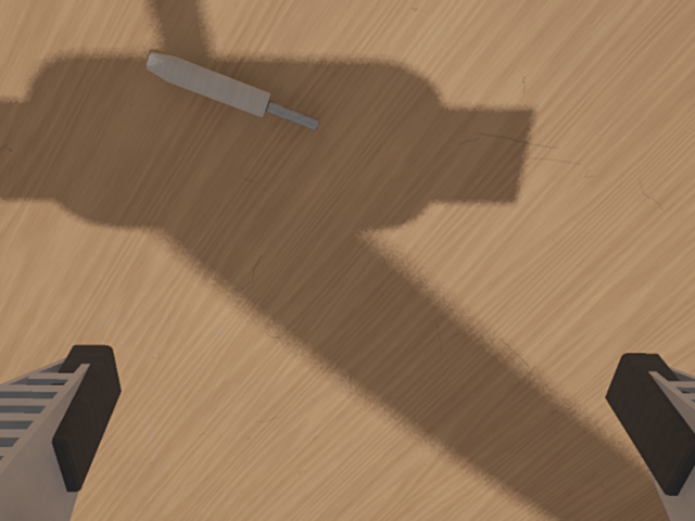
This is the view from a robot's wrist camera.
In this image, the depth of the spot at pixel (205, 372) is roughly 23.2 cm.
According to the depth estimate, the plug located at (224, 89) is 17.0 cm from the camera.
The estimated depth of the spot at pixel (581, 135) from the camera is 19.7 cm.
